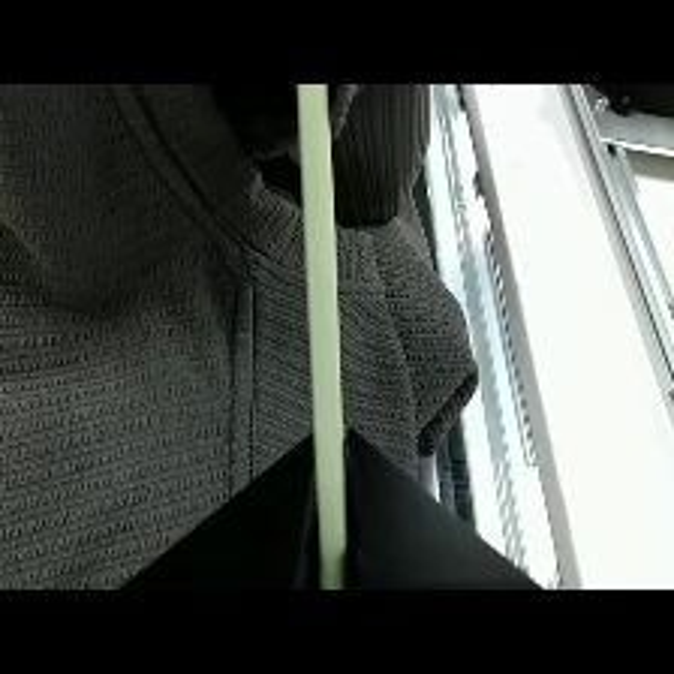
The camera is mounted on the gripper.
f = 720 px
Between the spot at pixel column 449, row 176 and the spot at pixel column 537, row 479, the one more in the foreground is the spot at pixel column 537, row 479.
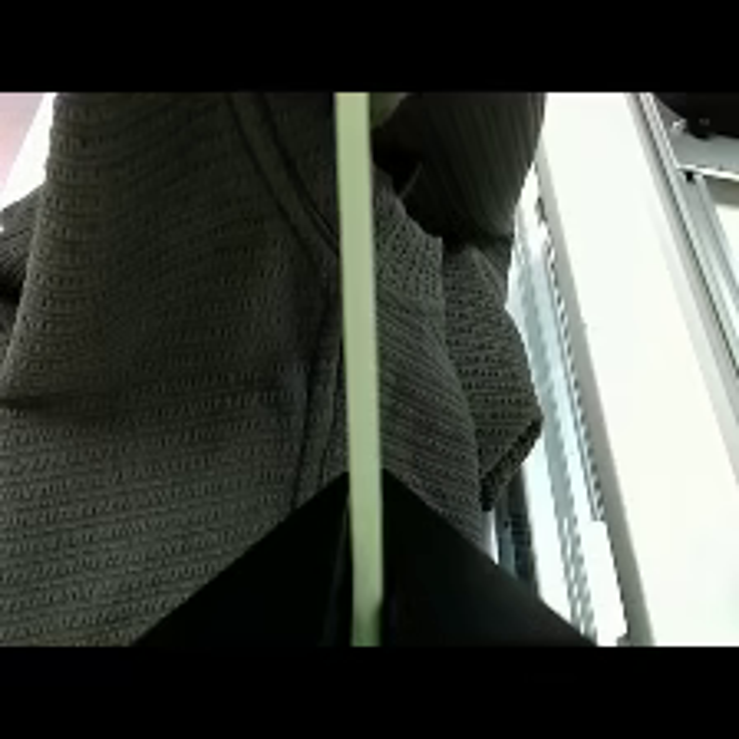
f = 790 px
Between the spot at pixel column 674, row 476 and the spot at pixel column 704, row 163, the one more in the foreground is the spot at pixel column 674, row 476.
